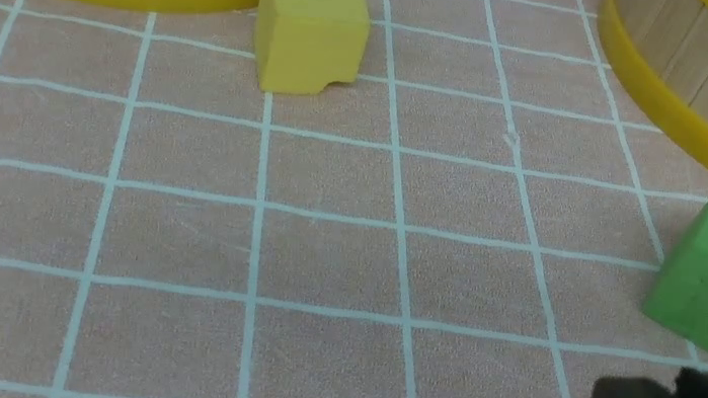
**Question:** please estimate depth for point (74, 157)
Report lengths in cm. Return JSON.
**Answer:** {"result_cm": 31.2}

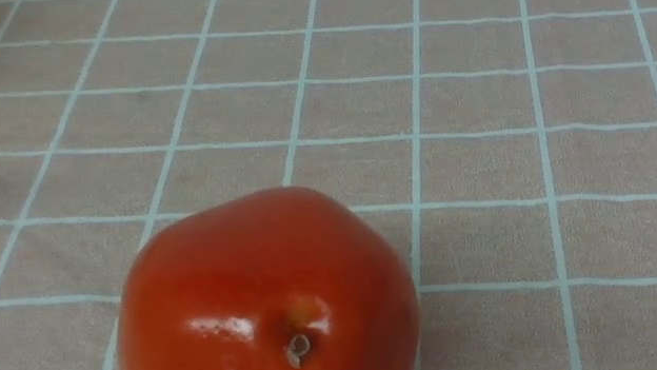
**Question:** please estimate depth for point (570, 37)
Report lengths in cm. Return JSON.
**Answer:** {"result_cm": 41.3}

